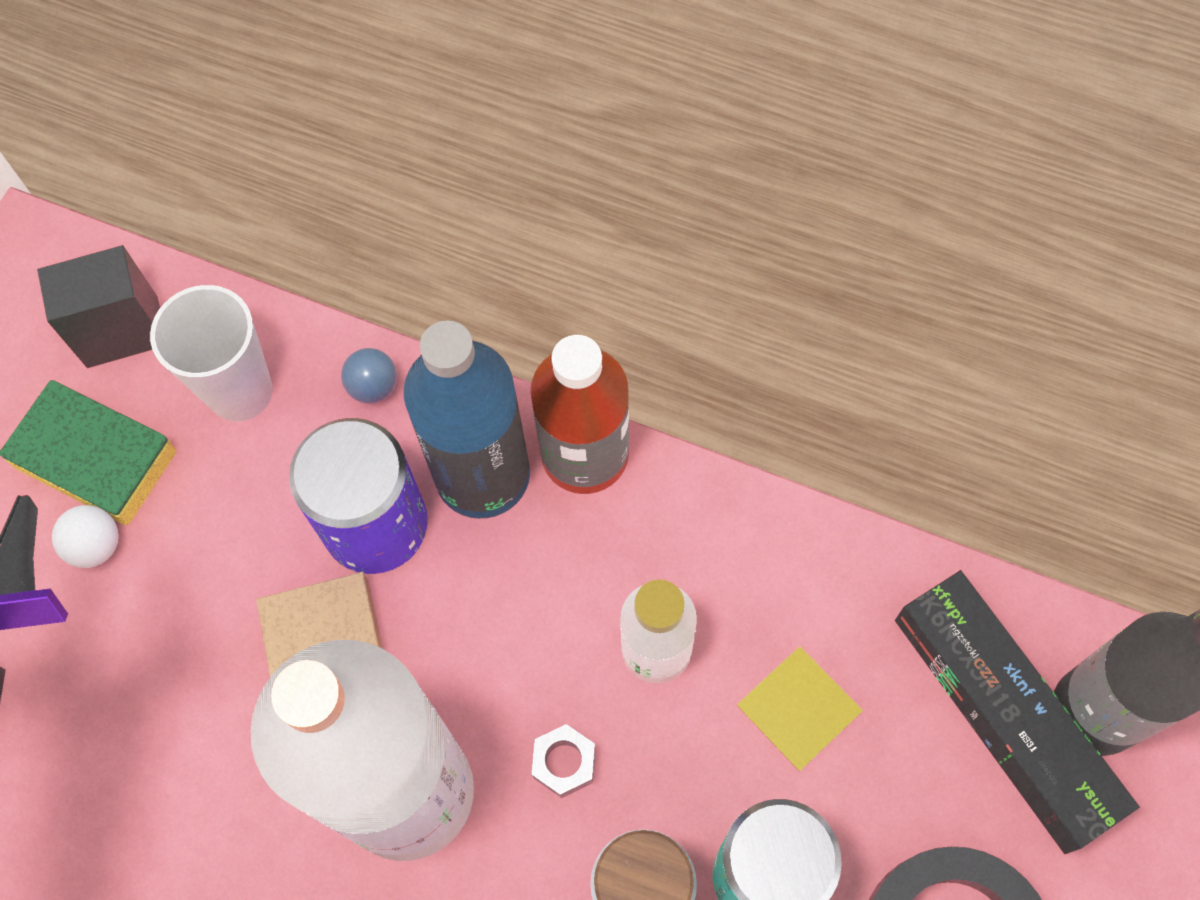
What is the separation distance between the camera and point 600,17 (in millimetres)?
2181

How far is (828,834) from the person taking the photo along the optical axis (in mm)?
802

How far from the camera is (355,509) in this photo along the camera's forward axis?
2.921 ft

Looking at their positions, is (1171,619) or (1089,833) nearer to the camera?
(1171,619)

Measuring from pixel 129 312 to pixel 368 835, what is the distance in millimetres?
426

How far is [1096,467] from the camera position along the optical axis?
1.90 meters

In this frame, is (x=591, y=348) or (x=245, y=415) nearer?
(x=591, y=348)

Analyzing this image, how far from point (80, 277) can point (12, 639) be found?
252mm

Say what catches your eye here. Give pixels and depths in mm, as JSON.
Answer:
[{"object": "bottle", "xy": [467, 422], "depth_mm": 857}, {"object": "ball", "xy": [368, 375], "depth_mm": 1003}]

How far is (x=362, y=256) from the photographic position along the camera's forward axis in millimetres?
2039

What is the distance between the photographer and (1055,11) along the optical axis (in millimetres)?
2167

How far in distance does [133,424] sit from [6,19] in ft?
4.86

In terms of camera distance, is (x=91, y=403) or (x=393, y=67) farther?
(x=393, y=67)

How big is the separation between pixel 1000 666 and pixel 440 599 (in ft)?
1.22

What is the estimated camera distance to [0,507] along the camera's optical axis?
1.01m

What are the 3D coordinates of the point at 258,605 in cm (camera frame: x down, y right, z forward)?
(10.4, -22.8, 95.8)

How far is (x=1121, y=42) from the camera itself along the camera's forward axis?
214.4 centimetres

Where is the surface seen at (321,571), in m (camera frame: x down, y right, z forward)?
(0.084, -0.192, 0.991)
